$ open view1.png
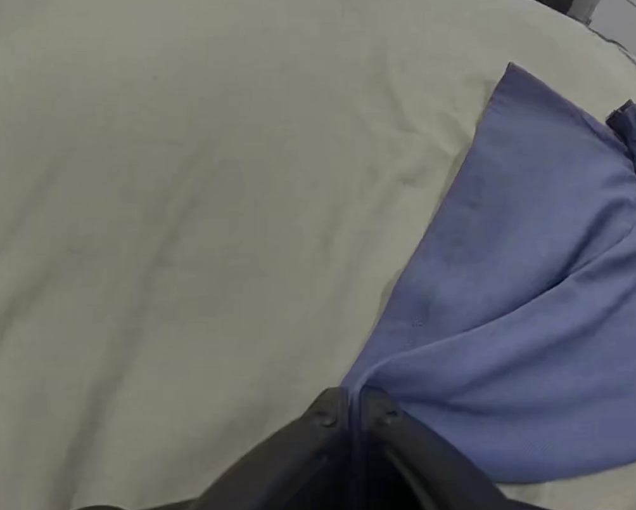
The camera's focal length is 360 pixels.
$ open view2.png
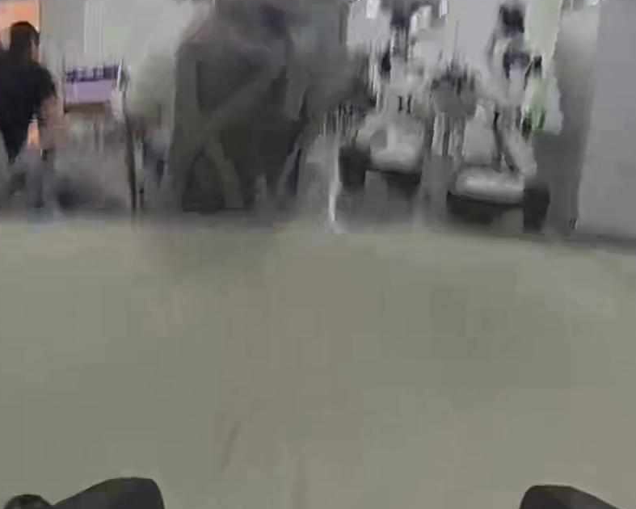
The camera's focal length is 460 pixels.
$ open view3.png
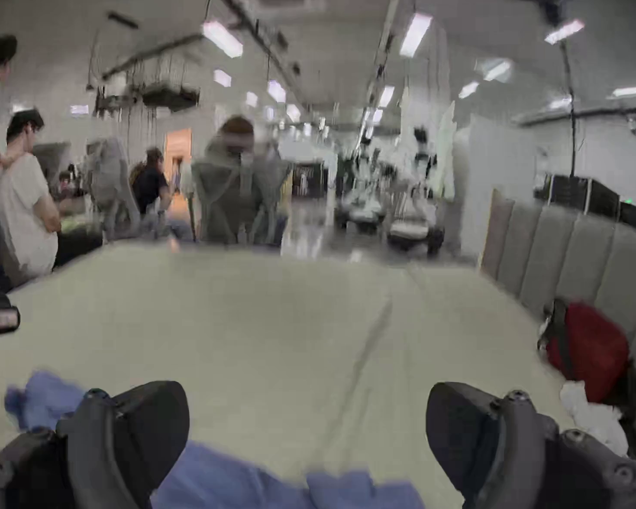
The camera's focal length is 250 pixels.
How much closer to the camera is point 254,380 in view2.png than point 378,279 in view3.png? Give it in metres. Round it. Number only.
0.38
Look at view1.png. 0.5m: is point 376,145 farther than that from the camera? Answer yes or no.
No
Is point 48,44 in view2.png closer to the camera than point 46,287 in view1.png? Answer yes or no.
No
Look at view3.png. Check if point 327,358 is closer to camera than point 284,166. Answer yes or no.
Yes
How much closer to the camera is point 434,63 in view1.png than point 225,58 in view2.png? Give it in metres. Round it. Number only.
0.64
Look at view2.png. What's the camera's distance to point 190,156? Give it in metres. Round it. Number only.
1.19
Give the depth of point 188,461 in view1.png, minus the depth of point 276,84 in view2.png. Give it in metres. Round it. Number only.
-0.90
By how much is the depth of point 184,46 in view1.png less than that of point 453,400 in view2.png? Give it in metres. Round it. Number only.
0.19
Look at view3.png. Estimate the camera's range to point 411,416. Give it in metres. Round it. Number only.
0.32
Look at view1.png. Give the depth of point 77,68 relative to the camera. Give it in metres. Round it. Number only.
0.26
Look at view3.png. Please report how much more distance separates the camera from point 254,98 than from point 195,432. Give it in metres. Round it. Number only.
6.58
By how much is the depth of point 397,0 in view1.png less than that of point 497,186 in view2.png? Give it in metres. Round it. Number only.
2.50
